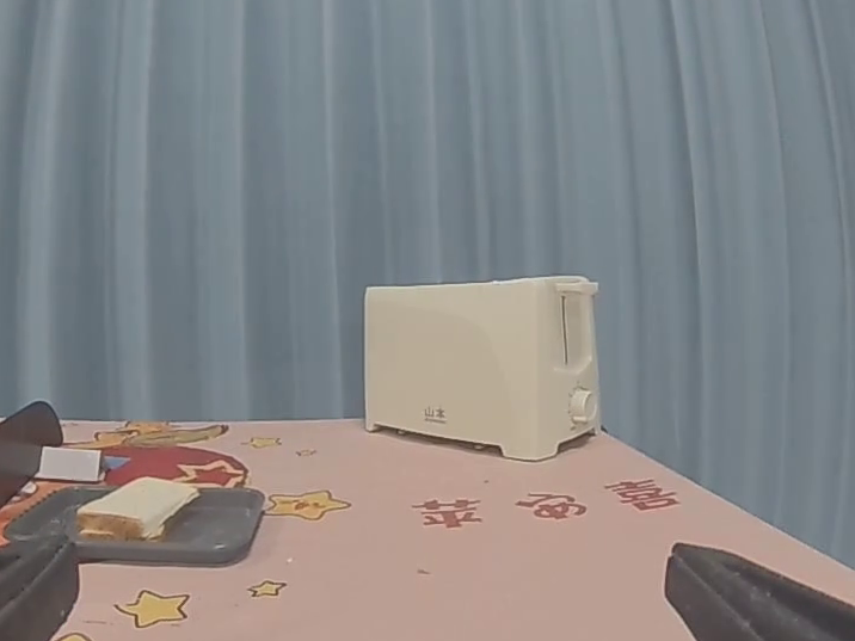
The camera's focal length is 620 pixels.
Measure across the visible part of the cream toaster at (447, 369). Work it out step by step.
Physical span: about 23.4 cm
Edges: (366, 370), (595, 368)
Span in pixels = sqrt((595 - 366)^2 + (370 - 368)^2) = 229 px
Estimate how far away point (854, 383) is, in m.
1.240
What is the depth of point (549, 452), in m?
0.519
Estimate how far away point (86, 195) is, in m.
1.237
